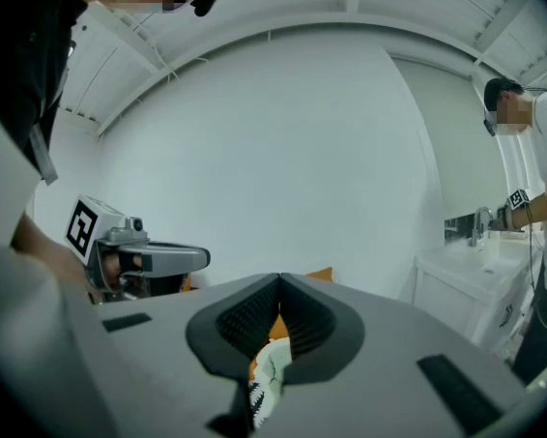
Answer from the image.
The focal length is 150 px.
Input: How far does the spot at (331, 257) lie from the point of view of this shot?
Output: about 75.1 centimetres
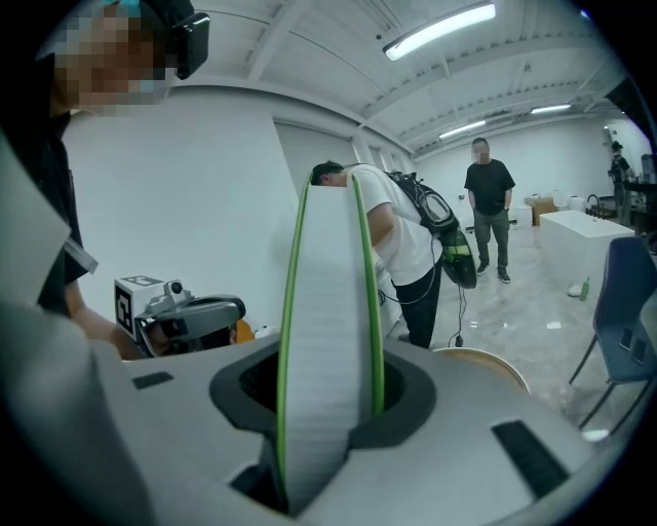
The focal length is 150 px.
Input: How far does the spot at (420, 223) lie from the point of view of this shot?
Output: about 70.0 centimetres
